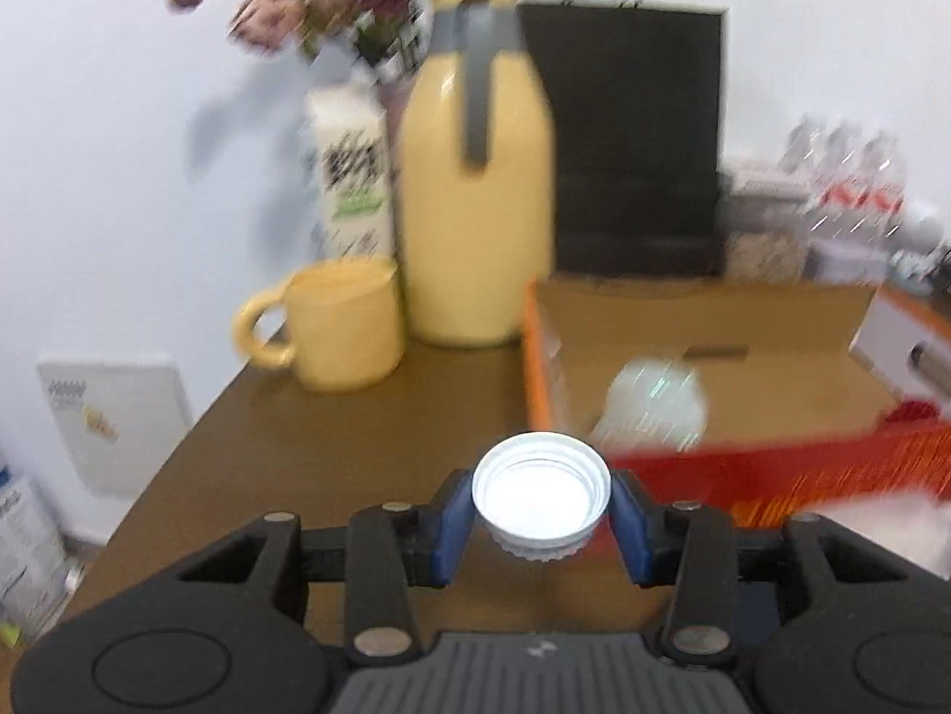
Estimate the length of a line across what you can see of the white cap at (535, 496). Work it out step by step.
True size ≈ 3.4 cm
Edge pixels: (507, 550), (569, 436)
Size in pixels = √((569 - 507)² + (550 - 436)²) = 130 px
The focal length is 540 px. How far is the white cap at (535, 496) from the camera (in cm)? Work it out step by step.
Depth = focal length · true size / size in pixels = 540 · 3.4 / 130 = 14.1 cm
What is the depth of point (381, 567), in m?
0.08
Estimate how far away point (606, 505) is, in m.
0.13
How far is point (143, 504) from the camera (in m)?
0.27
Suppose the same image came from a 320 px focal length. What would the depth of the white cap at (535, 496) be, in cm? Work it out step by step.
Depth = focal length · true size / size in pixels = 320 · 3.4 / 130 = 8.4 cm
